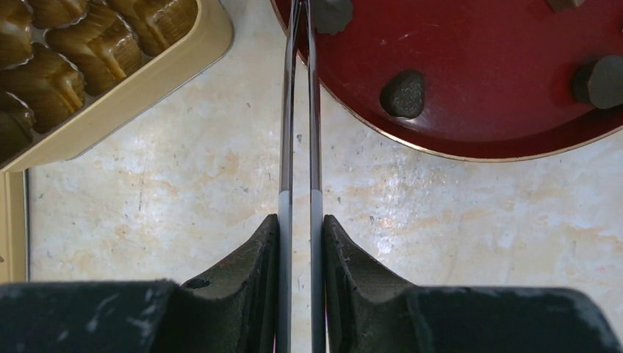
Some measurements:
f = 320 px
Guess how far the red plate at (x=498, y=53) is from the lens. Answer in a sentence.
The depth is 21.4 centimetres.
Estimate the left/right move needed to align the gripper with the red plate at (x=498, y=53). Reply in plain English.
13.1 centimetres right to line up with the red plate at (x=498, y=53).
